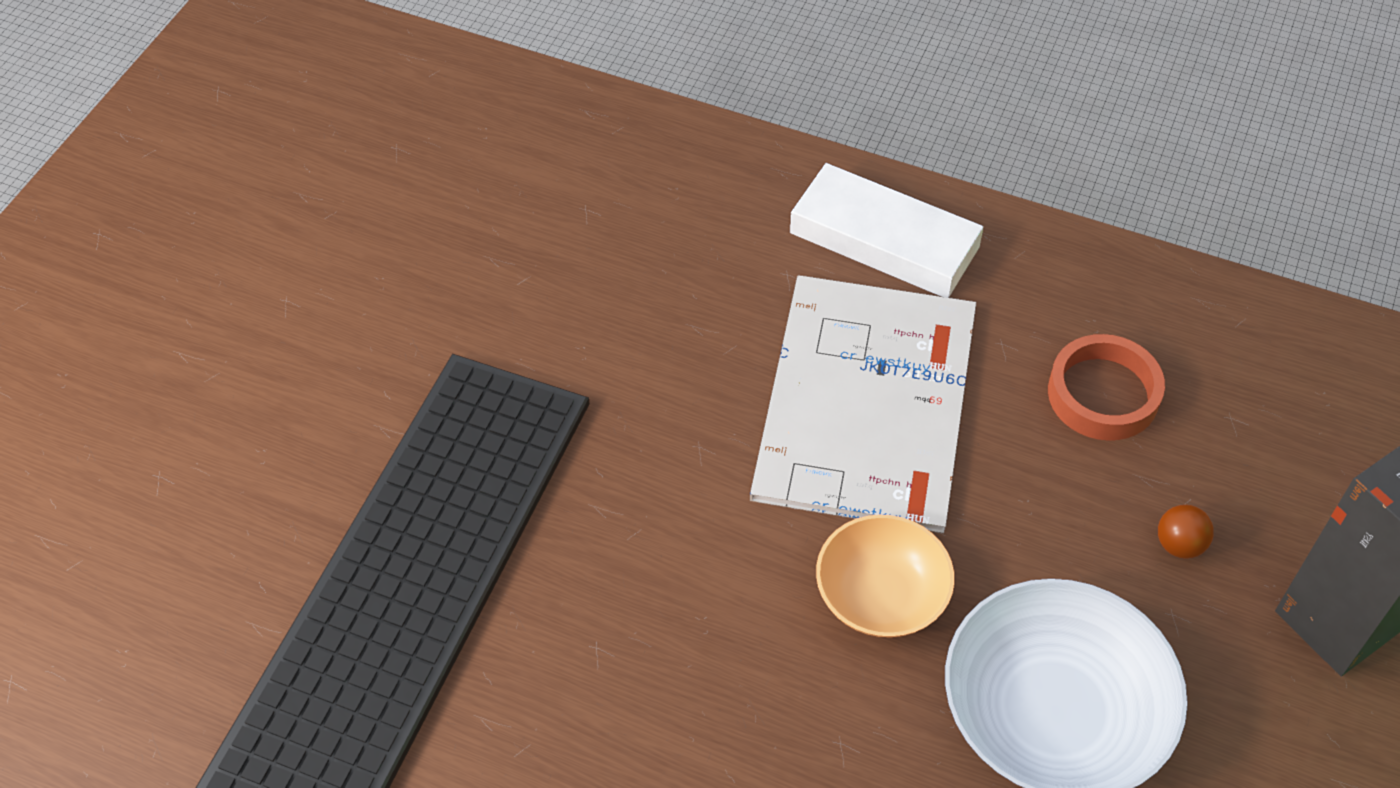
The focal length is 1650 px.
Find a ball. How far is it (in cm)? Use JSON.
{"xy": [1185, 531], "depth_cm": 129.3}
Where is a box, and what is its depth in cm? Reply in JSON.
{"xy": [886, 230], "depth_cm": 148.5}
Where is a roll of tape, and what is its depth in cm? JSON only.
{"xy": [1119, 355], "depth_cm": 142.7}
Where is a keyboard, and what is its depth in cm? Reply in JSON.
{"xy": [402, 587], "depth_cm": 129.7}
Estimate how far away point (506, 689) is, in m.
1.265
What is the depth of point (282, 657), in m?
1.264
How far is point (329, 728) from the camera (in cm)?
123.1
